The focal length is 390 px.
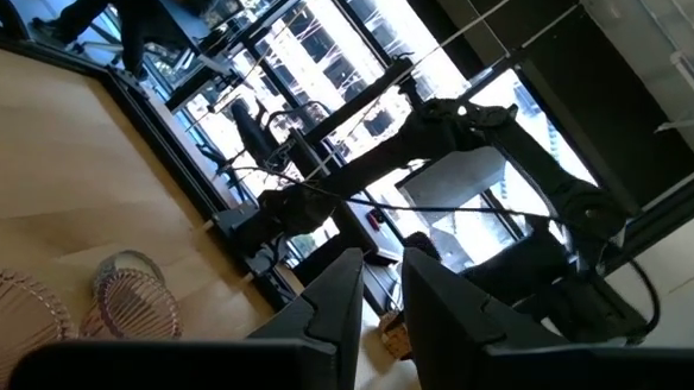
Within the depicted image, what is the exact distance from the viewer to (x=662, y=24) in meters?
2.572

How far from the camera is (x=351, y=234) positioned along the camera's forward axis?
102.2cm

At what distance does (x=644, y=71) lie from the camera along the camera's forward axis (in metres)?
2.918

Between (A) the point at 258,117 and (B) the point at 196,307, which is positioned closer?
(B) the point at 196,307

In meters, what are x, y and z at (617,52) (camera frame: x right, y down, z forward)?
(2.123, -1.116, 3.011)

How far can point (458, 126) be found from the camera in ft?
1.874

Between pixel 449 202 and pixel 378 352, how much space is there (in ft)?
3.260

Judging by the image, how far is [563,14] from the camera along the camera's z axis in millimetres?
3033

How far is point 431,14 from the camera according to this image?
3147 millimetres

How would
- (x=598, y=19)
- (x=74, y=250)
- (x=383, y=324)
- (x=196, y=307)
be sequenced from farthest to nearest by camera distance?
(x=598, y=19) > (x=383, y=324) > (x=196, y=307) > (x=74, y=250)

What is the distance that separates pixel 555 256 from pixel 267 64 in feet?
10.954

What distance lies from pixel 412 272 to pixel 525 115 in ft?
11.452

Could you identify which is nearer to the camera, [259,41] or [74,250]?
[74,250]

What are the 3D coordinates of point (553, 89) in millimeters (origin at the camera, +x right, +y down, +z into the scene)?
(1652, -843, 3080)

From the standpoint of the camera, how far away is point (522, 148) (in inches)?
18.87

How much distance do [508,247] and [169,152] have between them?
0.544 m

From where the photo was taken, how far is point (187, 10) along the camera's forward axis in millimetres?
2234

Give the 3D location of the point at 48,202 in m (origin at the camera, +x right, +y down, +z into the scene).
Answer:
(-0.299, 0.008, 0.378)

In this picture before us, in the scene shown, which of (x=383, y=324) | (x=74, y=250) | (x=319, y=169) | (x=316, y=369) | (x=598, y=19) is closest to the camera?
(x=316, y=369)

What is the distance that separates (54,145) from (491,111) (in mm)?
549

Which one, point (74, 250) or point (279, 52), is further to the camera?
point (279, 52)

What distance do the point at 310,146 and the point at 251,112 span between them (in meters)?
2.070

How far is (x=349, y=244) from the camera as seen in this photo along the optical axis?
3.354ft
